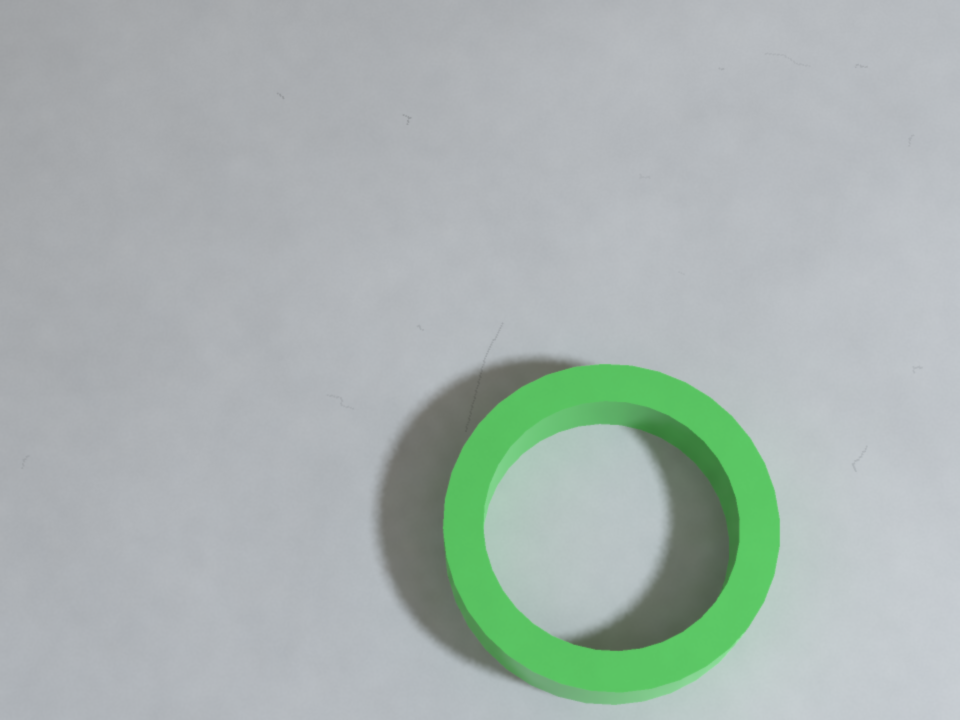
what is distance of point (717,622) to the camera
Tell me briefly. 54.1 cm, roughly.
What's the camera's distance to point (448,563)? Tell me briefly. Roughly 54.6 cm from the viewpoint.
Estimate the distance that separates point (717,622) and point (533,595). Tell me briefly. ~5.9 cm
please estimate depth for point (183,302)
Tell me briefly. 59.8 cm, roughly.
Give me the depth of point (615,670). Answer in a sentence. Point (615,670) sits about 53.6 cm away.
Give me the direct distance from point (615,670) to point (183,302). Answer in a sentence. The distance is about 18.3 cm.
